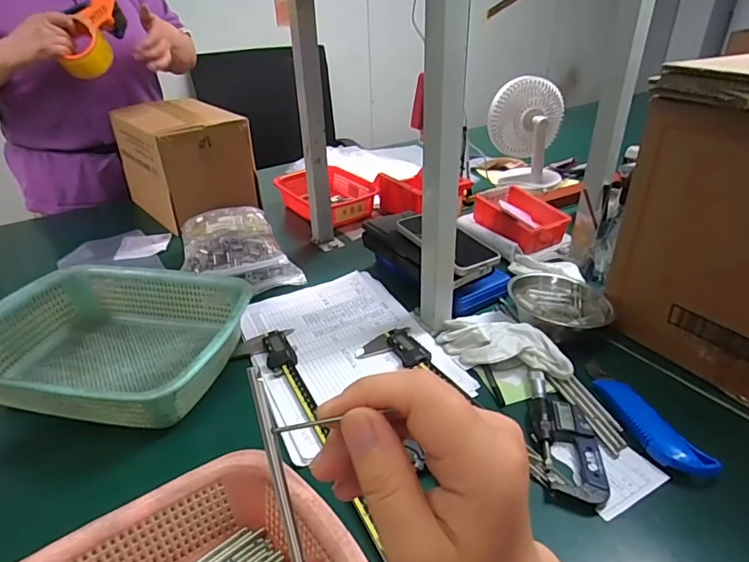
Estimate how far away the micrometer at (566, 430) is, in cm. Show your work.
Edge pixels: (540, 371), (574, 498)
Real size across the view ≈ 12.8 cm
Apparent size = sqrt((574 - 540)^2 + (498 - 371)^2) = 131 px
Focal length ≈ 490 px
Depth = focal length * real size / apparent size = 490 * 12.8 / 131 = 47.9 cm
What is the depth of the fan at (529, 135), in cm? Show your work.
Edge pixels: (527, 75), (527, 189)
Real size across the view ≈ 24.0 cm
Apparent size = 189 - 75 = 114 px
Depth = focal length * real size / apparent size = 490 * 24.0 / 114 = 103.2 cm
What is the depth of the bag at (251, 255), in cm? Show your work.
Edge pixels: (182, 269), (301, 270)
Real size across the view ≈ 18.9 cm
Apparent size = sqrt((301 - 182)^2 + (270 - 269)^2) = 119 px
Depth = focal length * real size / apparent size = 490 * 18.9 / 119 = 77.8 cm
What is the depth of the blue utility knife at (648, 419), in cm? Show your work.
Edge pixels: (586, 365), (718, 476)
Real size across the view ≈ 17.3 cm
Apparent size = sqrt((718 - 586)^2 + (476 - 365)^2) = 172 px
Depth = focal length * real size / apparent size = 490 * 17.3 / 172 = 49.3 cm
